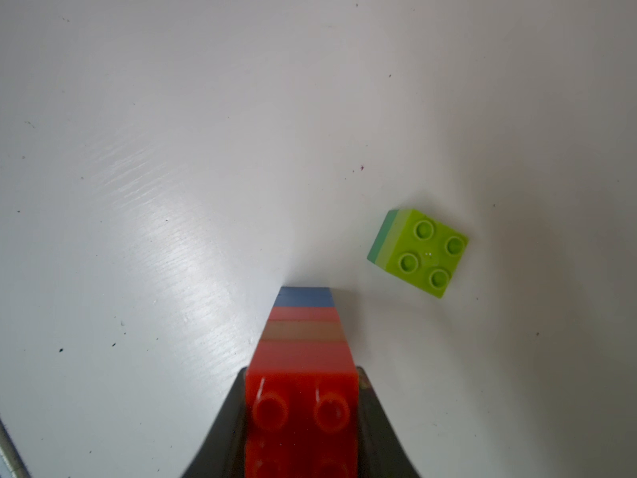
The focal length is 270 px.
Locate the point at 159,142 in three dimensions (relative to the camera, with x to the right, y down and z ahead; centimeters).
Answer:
(-9.7, -5.5, 15.5)

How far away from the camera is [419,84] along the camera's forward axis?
165 mm

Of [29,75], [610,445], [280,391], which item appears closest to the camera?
[280,391]

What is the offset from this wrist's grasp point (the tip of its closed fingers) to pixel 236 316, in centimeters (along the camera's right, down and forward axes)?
(-4.6, -0.4, 7.0)

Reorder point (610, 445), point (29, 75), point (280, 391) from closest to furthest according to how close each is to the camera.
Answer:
point (280, 391) → point (29, 75) → point (610, 445)

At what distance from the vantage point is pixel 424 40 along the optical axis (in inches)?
6.42

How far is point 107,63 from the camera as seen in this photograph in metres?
0.149

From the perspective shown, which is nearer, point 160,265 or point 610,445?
point 160,265

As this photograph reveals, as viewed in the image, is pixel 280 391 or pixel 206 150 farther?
pixel 206 150

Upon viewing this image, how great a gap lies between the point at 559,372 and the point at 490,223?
0.102 m

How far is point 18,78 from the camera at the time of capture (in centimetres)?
14.6

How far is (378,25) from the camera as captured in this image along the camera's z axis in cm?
16.0

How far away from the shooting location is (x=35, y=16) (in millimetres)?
144

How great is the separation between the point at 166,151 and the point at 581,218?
0.259 m

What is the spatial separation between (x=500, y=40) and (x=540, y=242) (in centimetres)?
11.8

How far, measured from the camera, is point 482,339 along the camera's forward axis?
179 millimetres

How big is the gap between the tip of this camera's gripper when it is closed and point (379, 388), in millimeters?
100

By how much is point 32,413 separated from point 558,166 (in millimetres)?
361

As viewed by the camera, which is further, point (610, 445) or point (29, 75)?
point (610, 445)

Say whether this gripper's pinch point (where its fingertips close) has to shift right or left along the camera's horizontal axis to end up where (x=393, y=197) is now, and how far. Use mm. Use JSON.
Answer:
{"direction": "right", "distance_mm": 51}

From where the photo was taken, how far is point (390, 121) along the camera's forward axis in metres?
0.165

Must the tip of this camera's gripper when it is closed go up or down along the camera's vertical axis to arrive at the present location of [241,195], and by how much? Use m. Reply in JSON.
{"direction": "up", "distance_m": 0.074}

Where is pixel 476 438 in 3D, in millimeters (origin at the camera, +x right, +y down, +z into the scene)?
(101, 121, 183)

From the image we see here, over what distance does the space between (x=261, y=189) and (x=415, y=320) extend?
12.3 cm

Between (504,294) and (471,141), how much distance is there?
0.091m

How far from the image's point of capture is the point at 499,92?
0.553 feet

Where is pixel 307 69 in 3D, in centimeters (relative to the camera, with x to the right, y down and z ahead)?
(-0.7, -9.5, 15.9)
